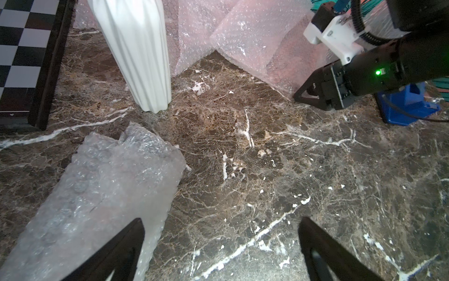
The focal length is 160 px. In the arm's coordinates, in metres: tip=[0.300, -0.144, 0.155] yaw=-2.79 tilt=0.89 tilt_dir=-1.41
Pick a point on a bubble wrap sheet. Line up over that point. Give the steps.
Bubble wrap sheet: pixel (117, 184)
Spot straight below the gripper: (198, 215)
Offset right in the image ≈ -0.082 m
Offset up in the image ≈ 0.028 m
Image right, in the arm's axes = (cos(yaw), sin(yaw)) = (cos(-2.79), sin(-2.79)) = (-0.939, -0.344)
Image up, in the arm's axes = (-sin(yaw), cos(yaw)) = (0.344, -0.939)
Move = offset right × image right + offset up × image up = -0.082 × (-0.939, -0.344) + 0.028 × (0.344, -0.939) = (0.087, 0.002) m
Goal = tip + move = (0.300, -0.144) + (0.087, 0.002) = (0.387, -0.142) m
Length of the move = √(0.087² + 0.002²) = 0.087 m
Lined up before the move (within 0.02 m)? 0.087 ≥ 0.02, so no
